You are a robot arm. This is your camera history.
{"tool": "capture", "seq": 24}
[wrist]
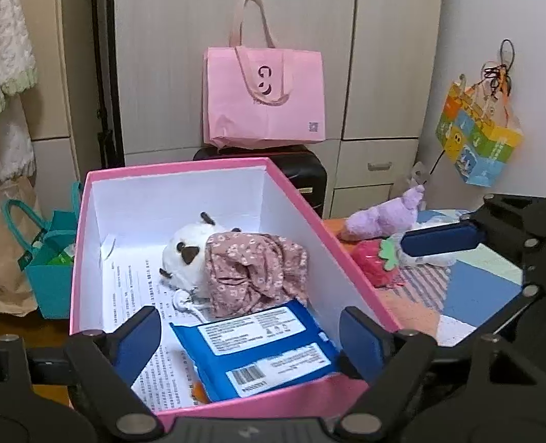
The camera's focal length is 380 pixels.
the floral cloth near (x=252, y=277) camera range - 329 millimetres
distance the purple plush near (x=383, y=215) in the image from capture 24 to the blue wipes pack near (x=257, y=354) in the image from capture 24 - 267 millimetres
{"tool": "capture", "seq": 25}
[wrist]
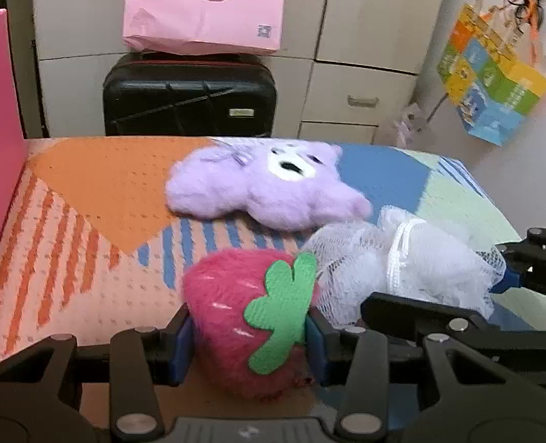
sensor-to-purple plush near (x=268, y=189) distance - 201 millimetres
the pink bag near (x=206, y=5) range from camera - 664 millimetres
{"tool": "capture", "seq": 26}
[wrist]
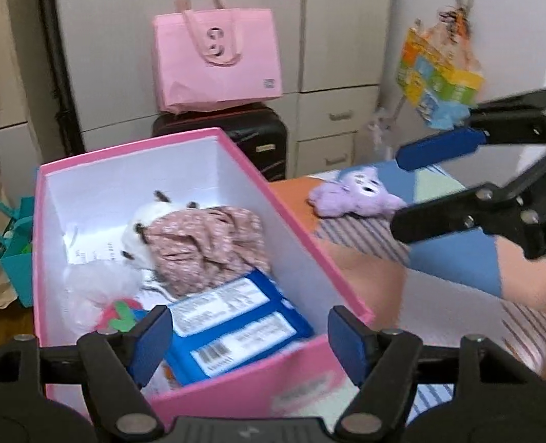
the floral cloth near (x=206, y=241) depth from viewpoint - 328 millimetres
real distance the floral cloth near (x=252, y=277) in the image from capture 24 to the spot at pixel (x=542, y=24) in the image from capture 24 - 1015 millimetres
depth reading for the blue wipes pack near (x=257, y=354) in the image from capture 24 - 274 millimetres
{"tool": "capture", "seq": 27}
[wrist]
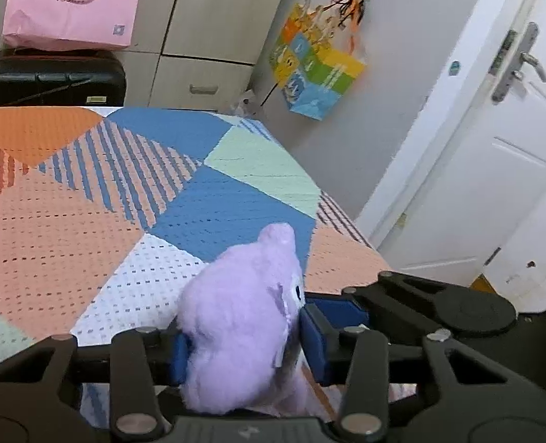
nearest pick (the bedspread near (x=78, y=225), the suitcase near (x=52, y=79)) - The bedspread
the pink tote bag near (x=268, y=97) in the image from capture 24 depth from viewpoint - 977 millimetres
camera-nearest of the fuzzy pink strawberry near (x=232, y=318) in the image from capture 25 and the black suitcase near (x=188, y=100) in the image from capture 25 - The fuzzy pink strawberry
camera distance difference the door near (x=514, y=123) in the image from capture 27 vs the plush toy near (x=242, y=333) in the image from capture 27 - 753 millimetres
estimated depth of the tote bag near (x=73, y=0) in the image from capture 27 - 677 millimetres
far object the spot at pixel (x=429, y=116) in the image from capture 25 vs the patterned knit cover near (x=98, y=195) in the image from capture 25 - The spot at pixel (x=429, y=116) in the image from capture 25
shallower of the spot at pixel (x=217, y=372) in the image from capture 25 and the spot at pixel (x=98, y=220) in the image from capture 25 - The spot at pixel (x=217, y=372) in the image from capture 25
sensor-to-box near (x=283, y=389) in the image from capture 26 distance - 240 millimetres
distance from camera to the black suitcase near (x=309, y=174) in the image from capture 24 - 1022 millimetres
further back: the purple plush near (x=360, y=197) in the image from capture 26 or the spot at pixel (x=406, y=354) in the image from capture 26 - The purple plush near (x=360, y=197) in the image from capture 26
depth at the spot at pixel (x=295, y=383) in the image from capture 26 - 243 millimetres
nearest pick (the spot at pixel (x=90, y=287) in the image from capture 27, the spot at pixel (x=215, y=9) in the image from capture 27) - The spot at pixel (x=90, y=287) in the image from capture 27
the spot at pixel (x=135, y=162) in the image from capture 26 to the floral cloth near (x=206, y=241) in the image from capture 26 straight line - 143 millimetres
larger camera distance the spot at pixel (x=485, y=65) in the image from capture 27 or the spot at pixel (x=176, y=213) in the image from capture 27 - The spot at pixel (x=485, y=65) in the image from capture 27
